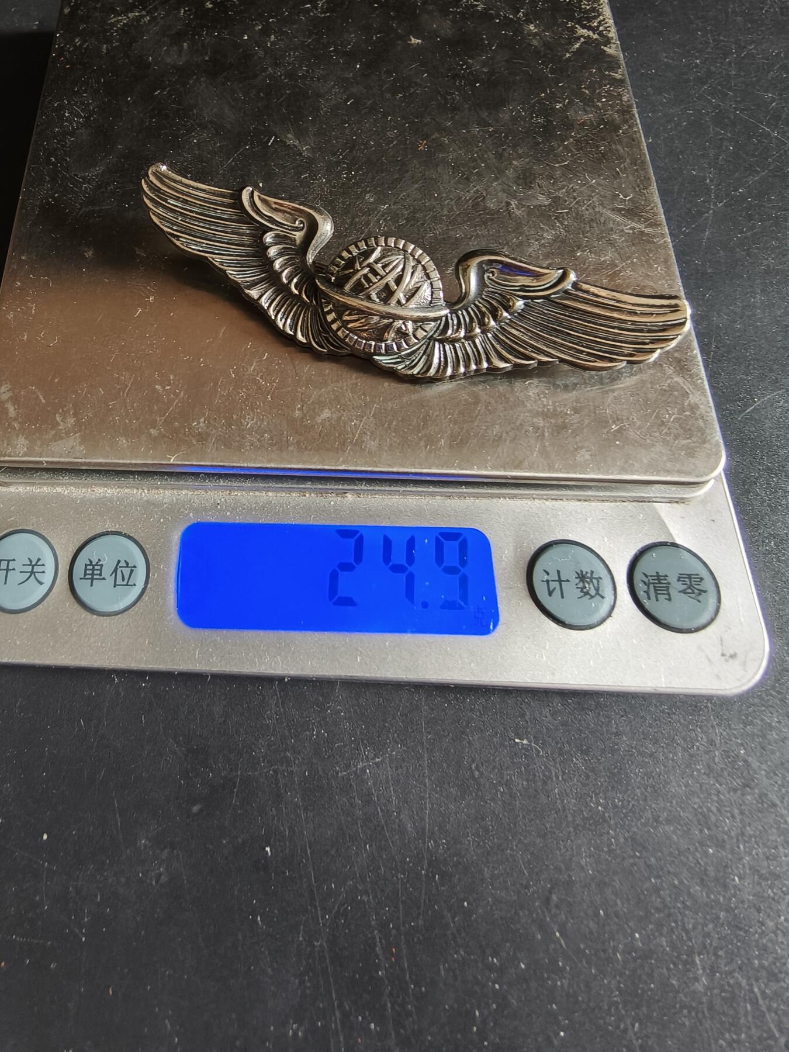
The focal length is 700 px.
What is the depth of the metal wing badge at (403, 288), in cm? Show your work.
Opposite edges: (143, 203), (681, 338)
Real size ~ 7.6 cm
Size in pixels = sqrt((681 - 143)**2 + (338 - 203)**2) = 555 px
Distance from the camera = focal length * real size / size in pixels = 700 * 7.6 / 555 = 9.6 cm
